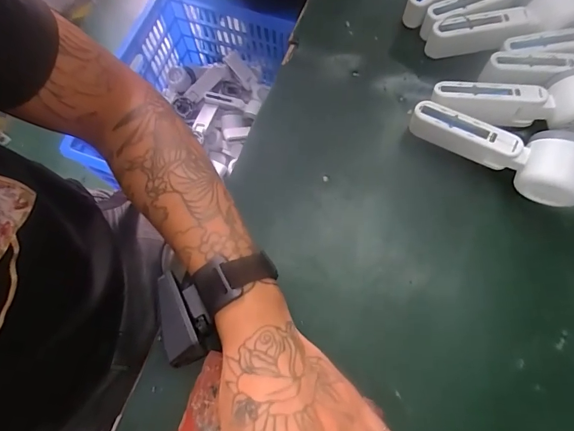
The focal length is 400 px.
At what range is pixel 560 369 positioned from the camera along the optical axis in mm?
350

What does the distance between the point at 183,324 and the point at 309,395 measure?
10.9 centimetres

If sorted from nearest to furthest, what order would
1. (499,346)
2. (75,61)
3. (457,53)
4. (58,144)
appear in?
1. (75,61)
2. (499,346)
3. (457,53)
4. (58,144)

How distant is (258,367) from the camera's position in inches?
11.04

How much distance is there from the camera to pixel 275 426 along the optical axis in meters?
0.258

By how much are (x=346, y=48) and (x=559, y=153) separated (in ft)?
0.770

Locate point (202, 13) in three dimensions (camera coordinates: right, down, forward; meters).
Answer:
(-0.187, -0.444, 0.843)

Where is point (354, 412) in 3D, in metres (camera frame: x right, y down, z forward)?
(0.046, 0.134, 0.284)

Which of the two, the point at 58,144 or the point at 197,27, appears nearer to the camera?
the point at 58,144

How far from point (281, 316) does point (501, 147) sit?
0.819 ft

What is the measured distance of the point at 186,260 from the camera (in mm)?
321

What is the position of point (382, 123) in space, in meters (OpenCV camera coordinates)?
(0.102, -0.100, 0.420)

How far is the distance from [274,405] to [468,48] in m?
0.386

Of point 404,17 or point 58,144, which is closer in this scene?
point 404,17

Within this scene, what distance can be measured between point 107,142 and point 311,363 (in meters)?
0.243

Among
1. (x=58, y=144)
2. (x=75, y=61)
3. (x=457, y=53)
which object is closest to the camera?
(x=75, y=61)

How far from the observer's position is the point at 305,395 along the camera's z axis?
0.891 ft

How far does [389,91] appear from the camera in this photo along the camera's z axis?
41.6 cm

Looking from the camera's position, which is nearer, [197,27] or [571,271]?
[571,271]

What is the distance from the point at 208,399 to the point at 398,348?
16.8cm

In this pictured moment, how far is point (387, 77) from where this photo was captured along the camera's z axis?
42.3 centimetres

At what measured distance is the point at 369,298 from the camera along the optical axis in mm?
376

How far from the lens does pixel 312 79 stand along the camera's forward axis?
43.3 cm
